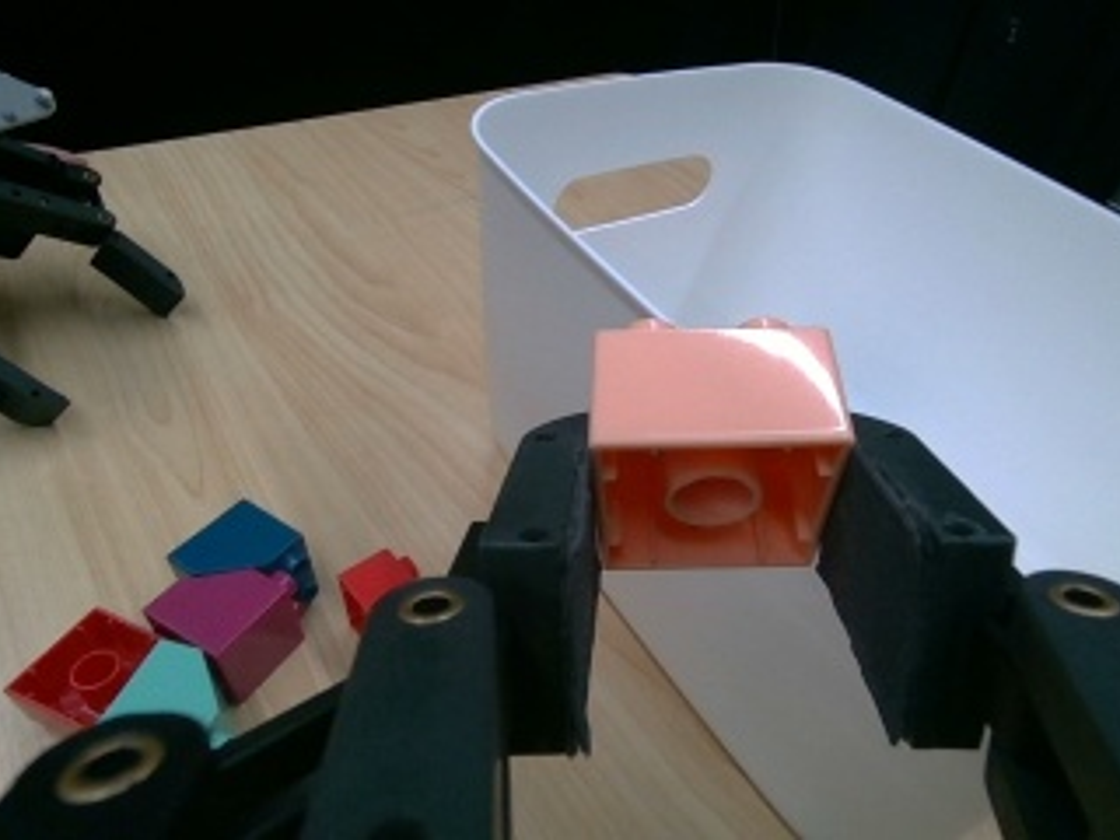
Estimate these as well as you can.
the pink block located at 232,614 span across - 3.7 cm
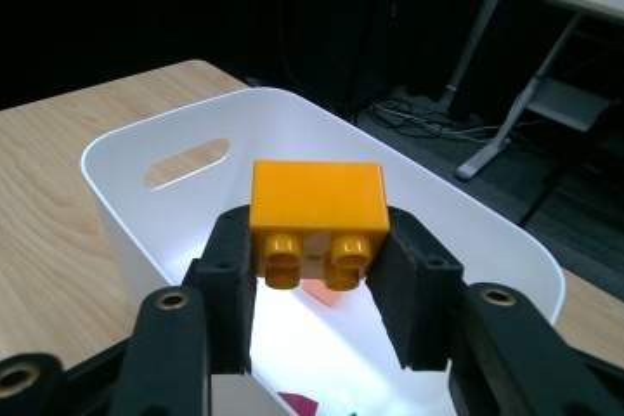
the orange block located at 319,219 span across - 3.2 cm
